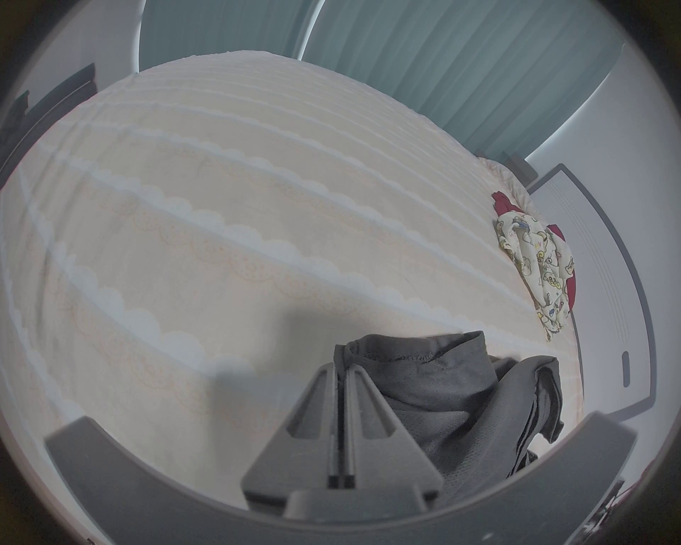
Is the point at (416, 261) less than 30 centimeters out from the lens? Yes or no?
yes
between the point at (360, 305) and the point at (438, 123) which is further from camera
the point at (438, 123)
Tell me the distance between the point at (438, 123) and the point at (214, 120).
144.3 centimeters
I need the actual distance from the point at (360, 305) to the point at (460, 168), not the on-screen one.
57.9 centimeters
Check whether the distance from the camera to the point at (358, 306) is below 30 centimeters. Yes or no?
yes
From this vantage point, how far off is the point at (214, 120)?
15.5 centimeters
